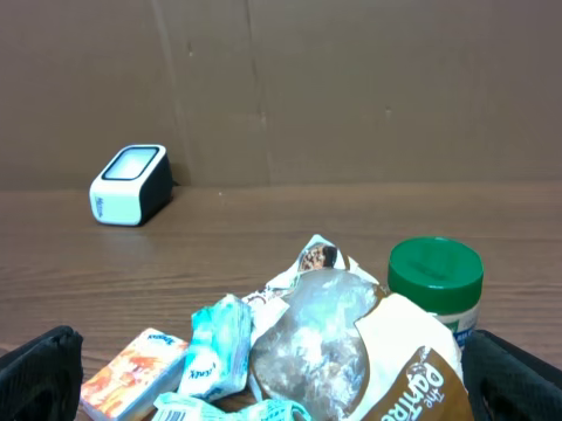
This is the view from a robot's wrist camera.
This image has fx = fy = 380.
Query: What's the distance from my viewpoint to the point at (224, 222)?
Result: 55.0 centimetres
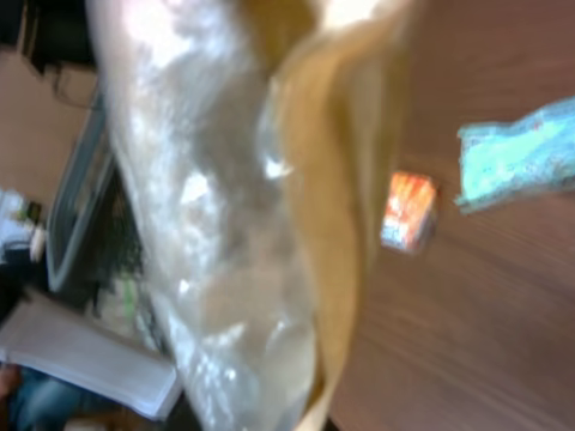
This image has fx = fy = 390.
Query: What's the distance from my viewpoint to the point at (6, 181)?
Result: 103.0 centimetres
